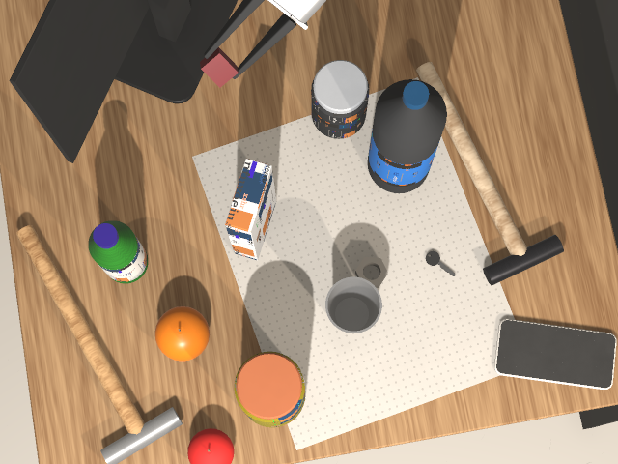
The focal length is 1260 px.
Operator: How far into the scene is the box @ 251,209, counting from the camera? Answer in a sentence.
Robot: Looking through the camera, the box @ 251,209 is about 1.56 m away.
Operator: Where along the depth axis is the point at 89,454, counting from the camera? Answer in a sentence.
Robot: The camera is separated from the point at 89,454 by 1.69 m.
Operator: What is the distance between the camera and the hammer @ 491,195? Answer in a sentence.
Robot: The hammer @ 491,195 is at a depth of 1.74 m.
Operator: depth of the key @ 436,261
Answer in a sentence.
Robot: The key @ 436,261 appears at a camera distance of 1.74 m.
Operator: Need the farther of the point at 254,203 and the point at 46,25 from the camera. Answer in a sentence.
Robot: Ranking the point at 254,203 and the point at 46,25 by depth, the farther comes out as the point at 254,203.
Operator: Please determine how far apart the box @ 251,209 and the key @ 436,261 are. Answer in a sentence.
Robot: A string stretched from the box @ 251,209 to the key @ 436,261 would measure 0.31 m.
